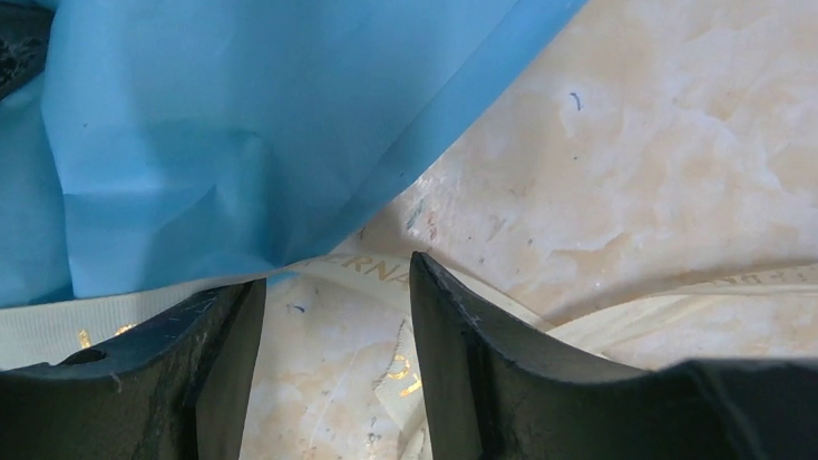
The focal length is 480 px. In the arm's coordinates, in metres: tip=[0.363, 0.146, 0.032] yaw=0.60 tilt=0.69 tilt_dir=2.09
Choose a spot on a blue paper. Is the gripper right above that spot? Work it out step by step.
Blue paper: pixel (282, 58)
Spot straight below the gripper: (335, 250)
Error right in the picture ≈ -0.014 m
Error up in the picture ≈ 0.058 m
Picture right, in the arm's axes = (cos(yaw), sin(yaw)) = (cos(0.60), sin(0.60)) = (0.825, 0.565)
Picture up, in the arm's axes = (-sin(yaw), cos(yaw)) = (-0.565, 0.825)
Move = error right * picture right + error up * picture up = -0.014 * (0.825, 0.565) + 0.058 * (-0.565, 0.825) = (-0.044, 0.040) m
Target = tip + move = (0.363, 0.146) + (-0.044, 0.040) = (0.319, 0.186) m
Distance to move = sqrt((-0.044)^2 + 0.040^2) = 0.059 m
Lined up (within 0.02 m)? 0.059 >= 0.02, so no
